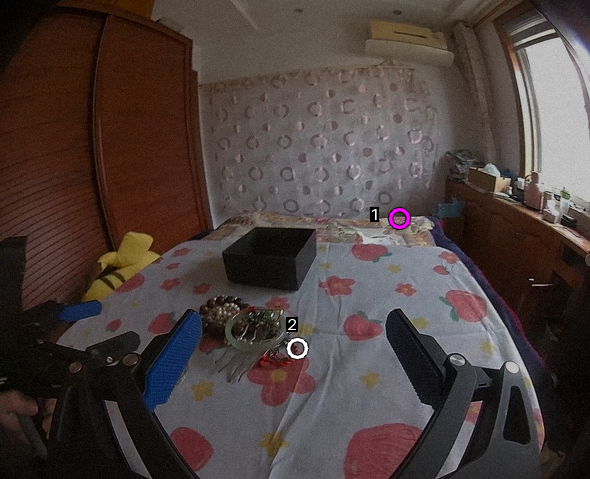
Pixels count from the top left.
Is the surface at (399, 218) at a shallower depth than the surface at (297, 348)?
No.
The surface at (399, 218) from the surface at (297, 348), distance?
~1.360 m.
